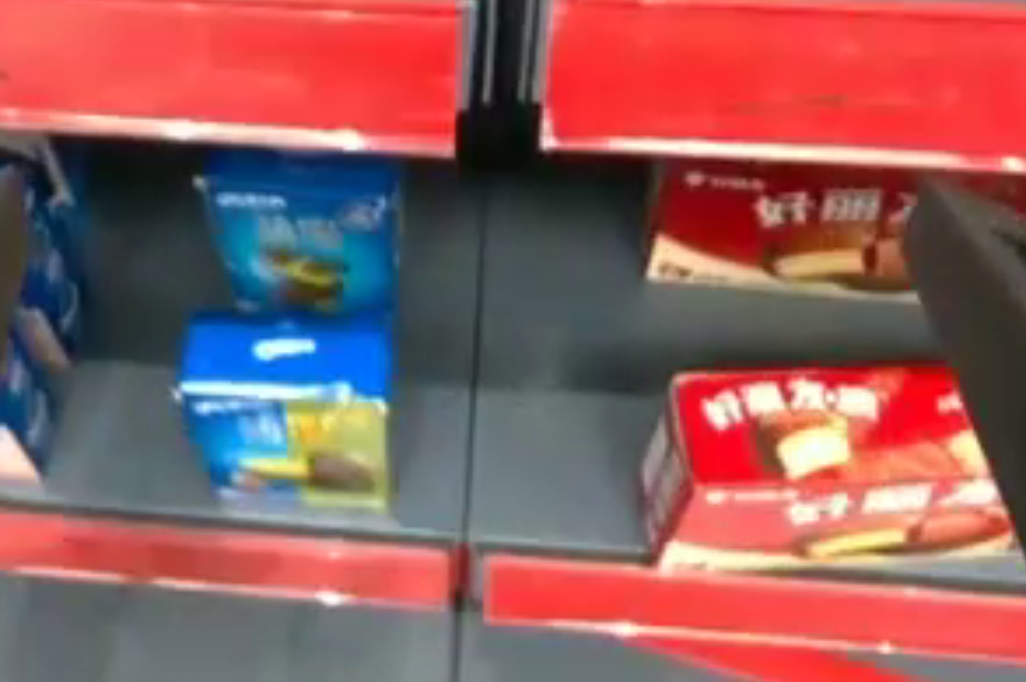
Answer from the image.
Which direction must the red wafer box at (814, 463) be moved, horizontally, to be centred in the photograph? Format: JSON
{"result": "left"}
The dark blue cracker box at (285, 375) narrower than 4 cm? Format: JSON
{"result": false}
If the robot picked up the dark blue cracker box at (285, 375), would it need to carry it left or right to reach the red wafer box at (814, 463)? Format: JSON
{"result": "right"}
